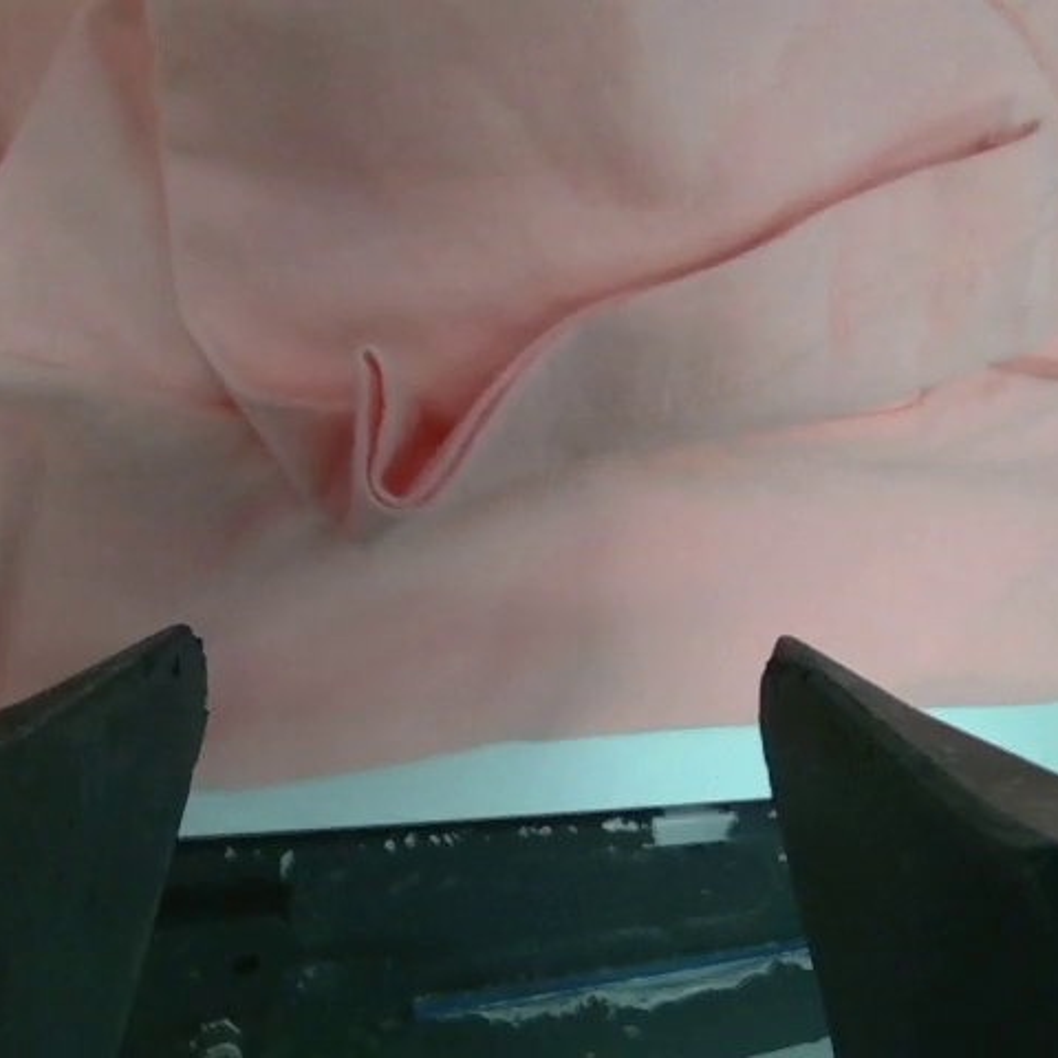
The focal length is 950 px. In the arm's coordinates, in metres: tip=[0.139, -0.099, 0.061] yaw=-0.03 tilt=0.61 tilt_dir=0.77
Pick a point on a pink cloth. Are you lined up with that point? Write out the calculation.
Pink cloth: pixel (501, 351)
Going straight down, the gripper lands at: (388, 527)
Error right in the picture ≈ 0.024 m
Error up in the picture ≈ 0.033 m
Picture right, in the arm's axes = (cos(yaw), sin(yaw)) = (cos(-0.03), sin(-0.03)) = (1.000, -0.030)
Picture up, in the arm's axes = (-sin(yaw), cos(yaw)) = (0.030, 1.000)
Move = error right × picture right + error up × picture up = 0.024 × (1.000, -0.030) + 0.033 × (0.030, 1.000) = (0.025, 0.032) m
Target = tip + move = (0.139, -0.099) + (0.025, 0.032) = (0.164, -0.067) m
Length of the move = √(0.025² + 0.032²) = 0.041 m
Lined up (within 0.02 m)? 0.041 ≥ 0.02, so no
